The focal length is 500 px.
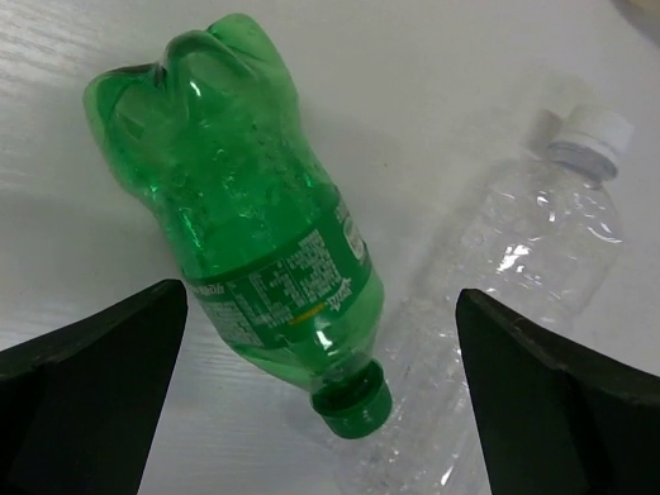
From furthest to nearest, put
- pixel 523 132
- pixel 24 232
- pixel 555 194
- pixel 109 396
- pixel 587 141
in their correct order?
pixel 555 194 > pixel 523 132 > pixel 587 141 > pixel 24 232 > pixel 109 396

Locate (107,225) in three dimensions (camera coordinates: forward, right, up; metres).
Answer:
(0.178, -0.080, 0.008)

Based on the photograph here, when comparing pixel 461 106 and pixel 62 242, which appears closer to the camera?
pixel 62 242

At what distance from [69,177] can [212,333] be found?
8.0 cm

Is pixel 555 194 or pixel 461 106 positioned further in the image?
pixel 555 194

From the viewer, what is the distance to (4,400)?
0.239 ft

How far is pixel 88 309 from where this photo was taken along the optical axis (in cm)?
18.3

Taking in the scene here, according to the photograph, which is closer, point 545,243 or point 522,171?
point 522,171

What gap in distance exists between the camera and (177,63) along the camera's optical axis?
134 mm

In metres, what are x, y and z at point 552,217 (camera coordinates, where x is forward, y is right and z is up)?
(0.270, 0.122, 0.017)

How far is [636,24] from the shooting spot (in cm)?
25.9

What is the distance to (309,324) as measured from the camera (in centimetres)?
15.5

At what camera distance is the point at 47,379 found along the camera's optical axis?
8.3 cm

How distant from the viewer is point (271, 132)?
0.15 meters

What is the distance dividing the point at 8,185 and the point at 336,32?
0.425 ft

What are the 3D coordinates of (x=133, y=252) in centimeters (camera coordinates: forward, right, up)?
(18.5, -7.2, -0.2)

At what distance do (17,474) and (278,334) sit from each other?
0.281 ft

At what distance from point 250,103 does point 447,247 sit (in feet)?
0.45

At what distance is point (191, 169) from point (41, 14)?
73 millimetres

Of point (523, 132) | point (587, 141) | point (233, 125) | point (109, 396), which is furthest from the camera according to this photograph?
point (523, 132)

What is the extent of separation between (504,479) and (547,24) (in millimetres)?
214

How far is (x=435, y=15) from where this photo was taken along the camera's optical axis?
0.21 meters

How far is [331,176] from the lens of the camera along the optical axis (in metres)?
0.21
